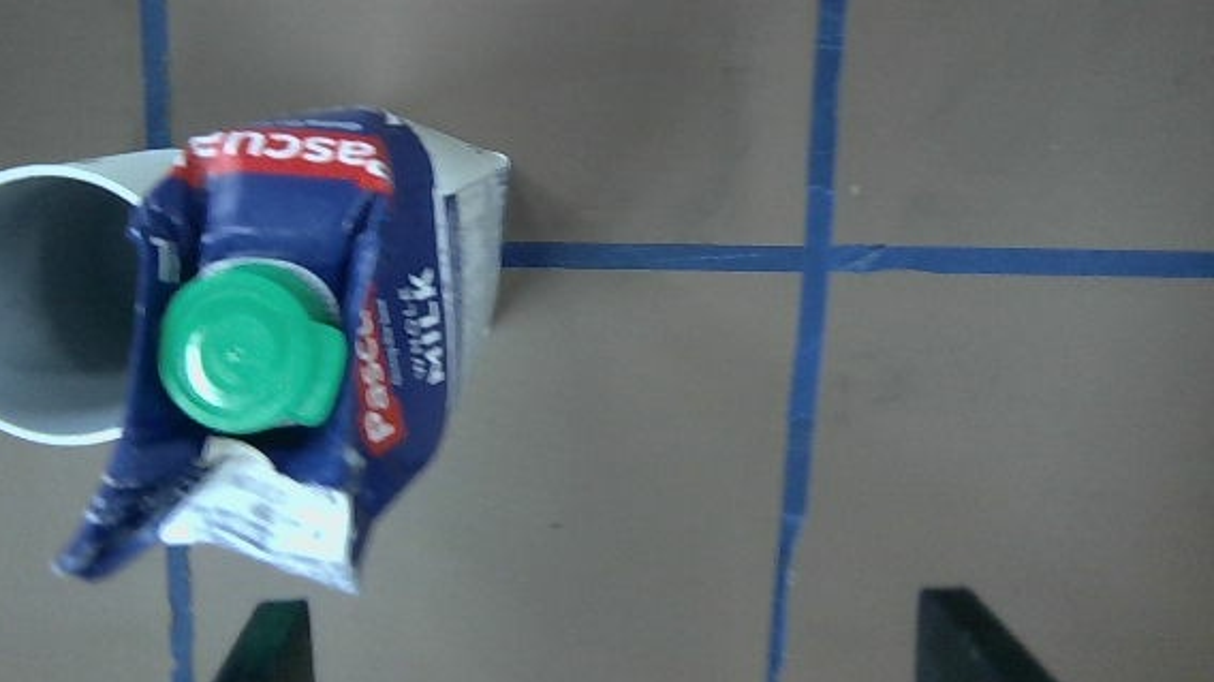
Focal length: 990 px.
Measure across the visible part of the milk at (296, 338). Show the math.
Actual span ≈ 9.3 cm
Edge pixels: (249, 555), (346, 110)
Apparent span = √((346 − 249)² + (555 − 110)²) = 455 px
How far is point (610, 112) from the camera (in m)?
0.360
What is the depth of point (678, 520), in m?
0.390
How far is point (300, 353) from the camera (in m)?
0.178
